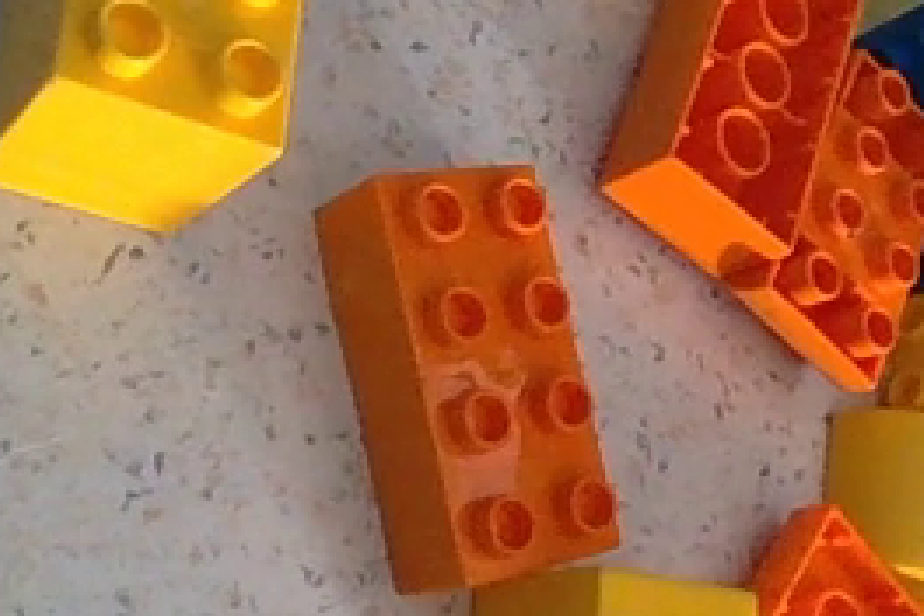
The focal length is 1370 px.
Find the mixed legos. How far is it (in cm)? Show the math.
Position in the image: (470, 372)
Opposite edges: (419, 172), (514, 574)
Size in pixels = sqrt((514 - 419)**2 + (574 - 172)**2) = 413 px
Real size ~ 6.2 cm
Distance from the camera = focal length * real size / size in pixels = 1370 * 6.2 / 413 = 20.6 cm
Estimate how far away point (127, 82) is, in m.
0.166
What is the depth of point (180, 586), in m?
0.197
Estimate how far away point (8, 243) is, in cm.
19.5
